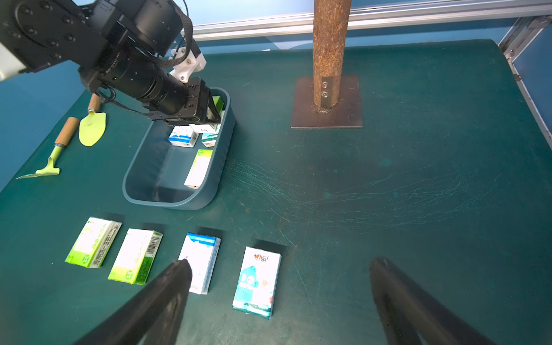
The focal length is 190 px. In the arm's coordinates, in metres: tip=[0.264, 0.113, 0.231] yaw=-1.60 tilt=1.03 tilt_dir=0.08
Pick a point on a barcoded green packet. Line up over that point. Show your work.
Barcoded green packet: at (135, 257)
Where the gripper would land: (303, 286)
Error right in the image ≈ -0.272 m
Error up in the image ≈ 0.034 m
Image right, in the arm's axes = (cos(yaw), sin(yaw)) = (cos(-1.60), sin(-1.60)) = (-0.029, -1.000)
Image up, in the arm's axes = (-sin(yaw), cos(yaw)) = (1.000, -0.029)
Move = error right × image right + error up × image up = -0.272 × (-0.029, -1.000) + 0.034 × (1.000, -0.029) = (0.042, 0.271) m
Target = tip + move = (0.264, 0.113) + (0.042, 0.271) = (0.306, 0.384) m
Length of the move = √(0.042² + 0.271²) = 0.274 m
Lined up already (within 0.02 m)? 0.274 ≥ 0.02, so no
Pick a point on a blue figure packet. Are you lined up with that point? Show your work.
Blue figure packet: at (257, 282)
Where the gripper would land: (303, 286)
Error right in the image ≈ -0.063 m
Error up in the image ≈ 0.003 m
Image right, in the arm's axes = (cos(yaw), sin(yaw)) = (cos(-1.60), sin(-1.60)) = (-0.029, -1.000)
Image up, in the arm's axes = (-sin(yaw), cos(yaw)) = (1.000, -0.029)
Move = error right × image right + error up × image up = -0.063 × (-0.029, -1.000) + 0.003 × (1.000, -0.029) = (0.005, 0.063) m
Target = tip + move = (0.264, 0.113) + (0.005, 0.063) = (0.269, 0.176) m
Length of the move = √(0.005² + 0.063²) = 0.063 m
Lined up (within 0.02 m)? 0.063 ≥ 0.02, so no
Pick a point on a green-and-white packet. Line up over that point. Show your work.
Green-and-white packet: at (198, 169)
Where the gripper would land: (303, 286)
Error right in the image ≈ -0.190 m
Error up in the image ≈ 0.181 m
Image right, in the arm's axes = (cos(yaw), sin(yaw)) = (cos(-1.60), sin(-1.60)) = (-0.029, -1.000)
Image up, in the arm's axes = (-sin(yaw), cos(yaw)) = (1.000, -0.029)
Move = error right × image right + error up × image up = -0.190 × (-0.029, -1.000) + 0.181 × (1.000, -0.029) = (0.187, 0.185) m
Target = tip + move = (0.264, 0.113) + (0.187, 0.185) = (0.451, 0.298) m
Length of the move = √(0.187² + 0.185²) = 0.263 m
Lined up already (within 0.02 m)? 0.263 ≥ 0.02, so no
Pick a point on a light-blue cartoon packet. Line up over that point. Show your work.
Light-blue cartoon packet: at (182, 135)
Where the gripper would land: (303, 286)
Error right in the image ≈ -0.245 m
Error up in the image ≈ 0.262 m
Image right, in the arm's axes = (cos(yaw), sin(yaw)) = (cos(-1.60), sin(-1.60)) = (-0.029, -1.000)
Image up, in the arm's axes = (-sin(yaw), cos(yaw)) = (1.000, -0.029)
Move = error right × image right + error up × image up = -0.245 × (-0.029, -1.000) + 0.262 × (1.000, -0.029) = (0.269, 0.237) m
Target = tip + move = (0.264, 0.113) + (0.269, 0.237) = (0.533, 0.350) m
Length of the move = √(0.269² + 0.237²) = 0.359 m
Lined up already (within 0.02 m)? 0.359 ≥ 0.02, so no
